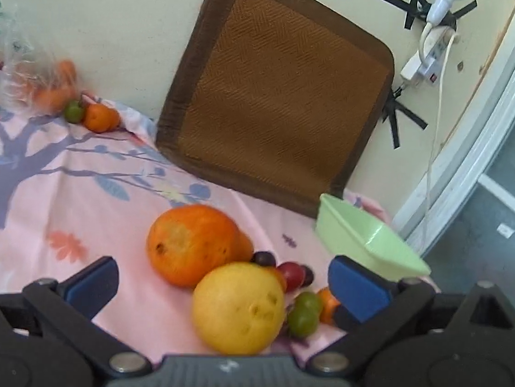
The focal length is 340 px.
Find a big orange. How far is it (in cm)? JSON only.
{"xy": [193, 242], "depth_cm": 22.8}
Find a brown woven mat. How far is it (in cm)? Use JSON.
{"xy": [280, 93], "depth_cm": 53.9}
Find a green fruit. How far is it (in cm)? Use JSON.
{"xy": [74, 110], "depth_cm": 39.9}
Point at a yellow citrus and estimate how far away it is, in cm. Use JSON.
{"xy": [238, 308], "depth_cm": 19.5}
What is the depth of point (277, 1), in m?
0.462
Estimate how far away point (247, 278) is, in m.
0.206
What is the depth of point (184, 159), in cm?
48.0
